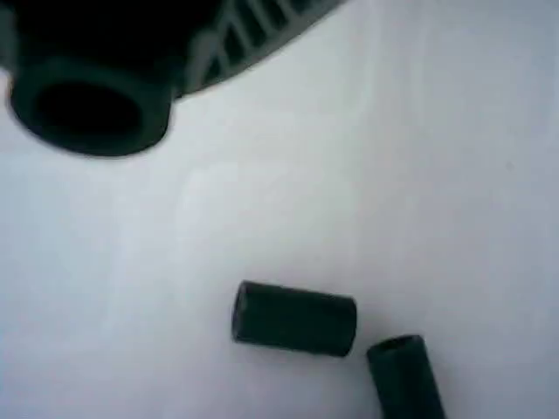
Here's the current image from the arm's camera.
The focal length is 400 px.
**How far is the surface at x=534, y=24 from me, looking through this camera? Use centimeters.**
26.5 centimeters.

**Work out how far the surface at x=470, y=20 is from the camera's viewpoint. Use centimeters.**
26.5 centimeters.

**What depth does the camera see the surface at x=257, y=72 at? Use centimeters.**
26.9 centimeters.

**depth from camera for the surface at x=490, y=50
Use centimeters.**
26.7 centimeters.

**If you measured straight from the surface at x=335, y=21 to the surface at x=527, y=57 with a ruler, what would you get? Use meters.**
0.131 meters.

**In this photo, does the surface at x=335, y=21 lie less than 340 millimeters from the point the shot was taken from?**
Yes.

